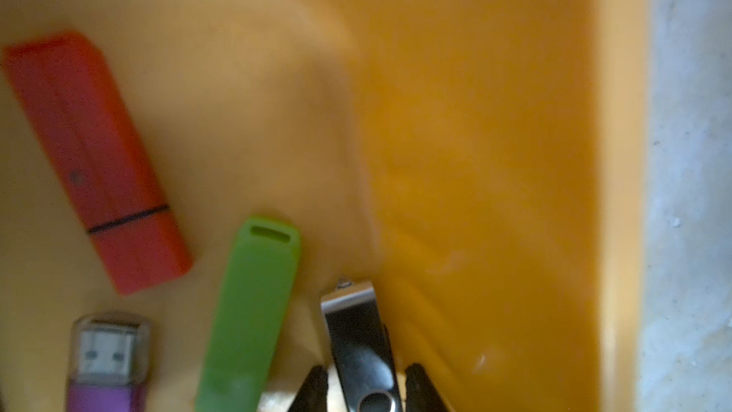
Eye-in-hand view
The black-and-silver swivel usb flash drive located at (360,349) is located 15 millimetres from the end effector's fingertips.
